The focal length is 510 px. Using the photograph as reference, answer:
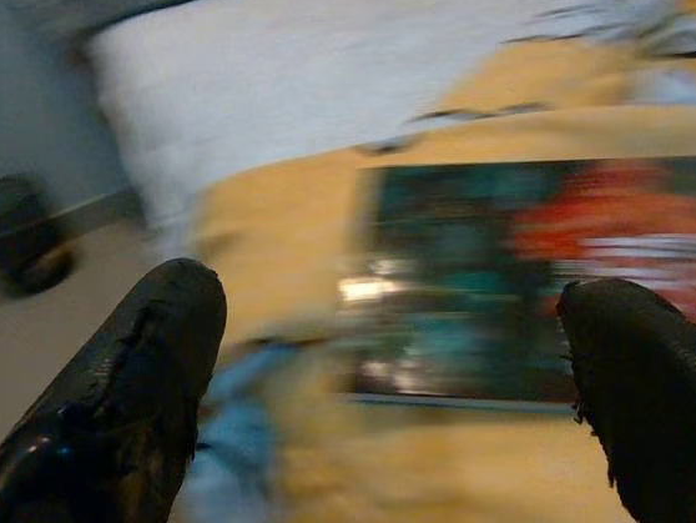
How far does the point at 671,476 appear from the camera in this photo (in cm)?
6.8

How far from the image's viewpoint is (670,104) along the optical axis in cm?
28.9

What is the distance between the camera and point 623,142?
0.272 metres

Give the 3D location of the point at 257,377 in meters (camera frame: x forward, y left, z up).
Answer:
(0.268, 0.047, -0.061)

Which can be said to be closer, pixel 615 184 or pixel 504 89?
pixel 615 184

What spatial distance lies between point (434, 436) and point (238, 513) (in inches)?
5.11

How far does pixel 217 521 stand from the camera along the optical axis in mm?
284

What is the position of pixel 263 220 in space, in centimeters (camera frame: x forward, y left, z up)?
(33.4, 5.5, 2.7)

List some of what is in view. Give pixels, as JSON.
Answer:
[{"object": "magazine", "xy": [556, 278]}]

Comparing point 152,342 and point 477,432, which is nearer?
point 152,342

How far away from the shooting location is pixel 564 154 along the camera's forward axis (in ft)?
0.914

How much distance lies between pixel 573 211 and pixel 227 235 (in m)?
0.221

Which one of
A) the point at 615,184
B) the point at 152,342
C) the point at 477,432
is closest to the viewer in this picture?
the point at 152,342

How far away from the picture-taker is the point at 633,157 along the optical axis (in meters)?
0.264

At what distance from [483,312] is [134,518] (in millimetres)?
183

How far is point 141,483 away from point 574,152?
275 millimetres

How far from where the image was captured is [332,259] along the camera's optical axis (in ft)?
0.890

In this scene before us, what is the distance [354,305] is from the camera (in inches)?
9.72
